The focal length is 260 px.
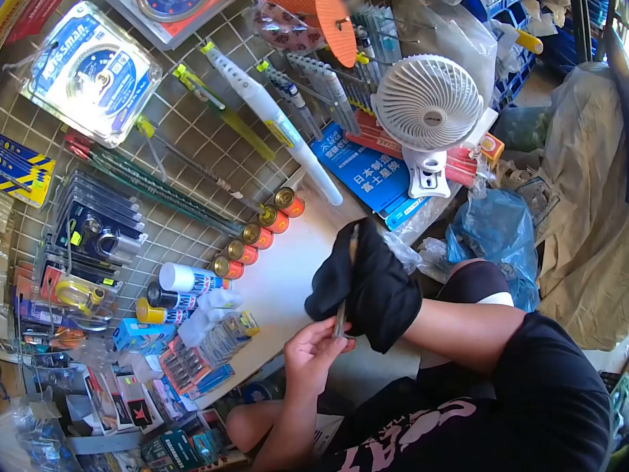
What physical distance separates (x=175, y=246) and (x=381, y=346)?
0.502 m

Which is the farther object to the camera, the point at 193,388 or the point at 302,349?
the point at 193,388

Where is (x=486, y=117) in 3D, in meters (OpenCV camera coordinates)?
(0.467, -0.313, 0.514)

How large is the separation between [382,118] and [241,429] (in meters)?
0.652

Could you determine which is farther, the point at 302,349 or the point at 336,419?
the point at 336,419

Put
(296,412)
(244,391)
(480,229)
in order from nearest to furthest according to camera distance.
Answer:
(296,412)
(480,229)
(244,391)

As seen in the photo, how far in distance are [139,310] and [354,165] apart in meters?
0.633

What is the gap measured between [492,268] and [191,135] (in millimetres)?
581

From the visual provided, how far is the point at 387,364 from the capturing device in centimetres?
81.4

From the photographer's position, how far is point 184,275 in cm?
50.6

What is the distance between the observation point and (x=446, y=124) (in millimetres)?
336

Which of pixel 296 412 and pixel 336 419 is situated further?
pixel 336 419

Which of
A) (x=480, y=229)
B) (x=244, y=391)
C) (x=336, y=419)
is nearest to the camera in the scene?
(x=336, y=419)

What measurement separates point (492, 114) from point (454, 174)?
0.282 metres

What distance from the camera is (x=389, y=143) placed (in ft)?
1.771

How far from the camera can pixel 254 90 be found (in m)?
0.213

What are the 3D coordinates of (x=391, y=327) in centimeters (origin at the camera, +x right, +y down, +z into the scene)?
(10.0, 12.0, 30.7)

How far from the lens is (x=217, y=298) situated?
56.2 cm

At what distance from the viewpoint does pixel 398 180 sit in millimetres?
521

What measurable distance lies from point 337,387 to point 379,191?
2.356 ft

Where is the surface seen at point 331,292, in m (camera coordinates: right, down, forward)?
(0.022, 0.075, 0.335)

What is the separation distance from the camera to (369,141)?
555mm

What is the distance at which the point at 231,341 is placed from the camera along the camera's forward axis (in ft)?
1.857
